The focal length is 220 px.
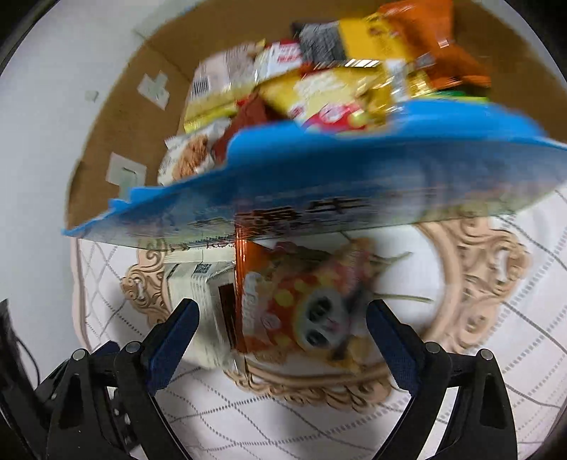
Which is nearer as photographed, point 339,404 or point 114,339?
point 339,404

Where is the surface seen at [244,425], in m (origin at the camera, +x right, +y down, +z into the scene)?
(-0.040, 0.196, 0.166)

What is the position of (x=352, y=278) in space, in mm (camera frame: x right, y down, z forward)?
(38, 21, 114)

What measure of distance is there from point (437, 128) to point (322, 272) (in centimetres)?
9.2

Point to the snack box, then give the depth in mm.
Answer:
[117, 116], 138 mm

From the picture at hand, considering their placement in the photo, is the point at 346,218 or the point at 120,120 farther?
the point at 120,120

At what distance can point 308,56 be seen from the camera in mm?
147

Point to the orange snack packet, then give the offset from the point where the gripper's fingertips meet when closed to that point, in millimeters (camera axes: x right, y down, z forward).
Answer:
[305,304], offset (11, -2, -15)

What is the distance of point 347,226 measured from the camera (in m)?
0.126

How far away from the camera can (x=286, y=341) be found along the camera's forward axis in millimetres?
119

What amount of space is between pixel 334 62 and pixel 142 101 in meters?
0.195

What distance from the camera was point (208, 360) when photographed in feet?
0.499

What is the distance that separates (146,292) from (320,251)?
0.185m

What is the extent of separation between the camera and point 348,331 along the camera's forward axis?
112mm

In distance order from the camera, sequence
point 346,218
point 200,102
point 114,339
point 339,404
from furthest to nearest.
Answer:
point 114,339 > point 200,102 > point 339,404 > point 346,218

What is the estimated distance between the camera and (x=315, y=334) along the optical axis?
0.372ft

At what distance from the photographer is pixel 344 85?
10.3 centimetres

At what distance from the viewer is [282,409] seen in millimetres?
154

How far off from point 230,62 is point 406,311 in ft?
0.845
